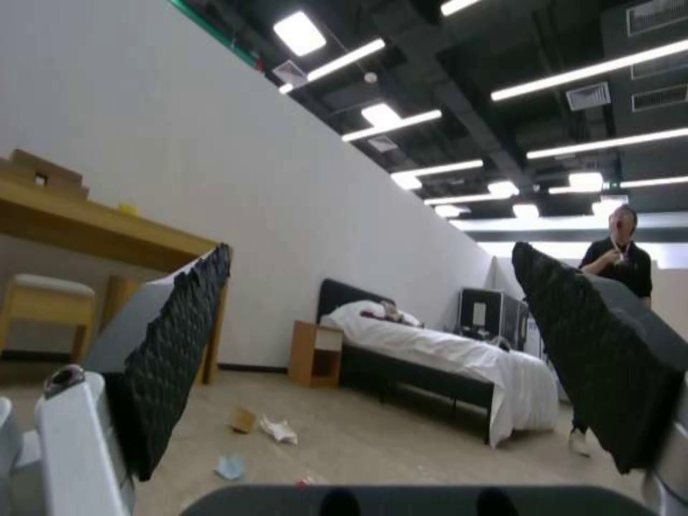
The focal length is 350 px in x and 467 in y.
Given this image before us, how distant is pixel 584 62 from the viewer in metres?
4.722

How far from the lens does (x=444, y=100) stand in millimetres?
5580

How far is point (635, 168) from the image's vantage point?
6.438 m

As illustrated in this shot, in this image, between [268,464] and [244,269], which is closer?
[268,464]

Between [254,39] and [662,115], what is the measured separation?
6162 mm

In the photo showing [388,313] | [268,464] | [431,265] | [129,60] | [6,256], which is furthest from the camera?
[431,265]

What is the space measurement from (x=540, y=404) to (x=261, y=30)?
16.801 ft

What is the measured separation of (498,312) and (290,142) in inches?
169.96

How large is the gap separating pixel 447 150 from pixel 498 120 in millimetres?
1194

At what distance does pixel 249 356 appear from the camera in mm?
3200

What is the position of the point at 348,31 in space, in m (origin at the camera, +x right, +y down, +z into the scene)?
(0.037, -2.408, 4.935)

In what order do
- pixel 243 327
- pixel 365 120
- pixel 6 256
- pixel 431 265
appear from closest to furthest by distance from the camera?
pixel 6 256 < pixel 243 327 < pixel 431 265 < pixel 365 120

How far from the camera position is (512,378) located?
2.649m

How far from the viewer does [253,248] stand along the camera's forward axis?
322.9 cm

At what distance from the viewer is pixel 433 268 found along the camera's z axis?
220.92 inches

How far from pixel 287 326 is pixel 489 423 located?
1.944m

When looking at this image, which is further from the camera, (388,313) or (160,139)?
(388,313)

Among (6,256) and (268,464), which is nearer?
(268,464)

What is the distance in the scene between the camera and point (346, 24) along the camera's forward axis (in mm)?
4846

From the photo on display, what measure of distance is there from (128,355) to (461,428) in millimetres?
3037

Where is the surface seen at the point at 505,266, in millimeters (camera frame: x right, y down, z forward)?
(3384, 140, 7388)

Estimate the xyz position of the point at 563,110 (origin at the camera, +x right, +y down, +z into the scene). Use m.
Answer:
(3.524, -1.792, 5.628)

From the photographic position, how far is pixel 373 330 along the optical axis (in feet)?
10.904
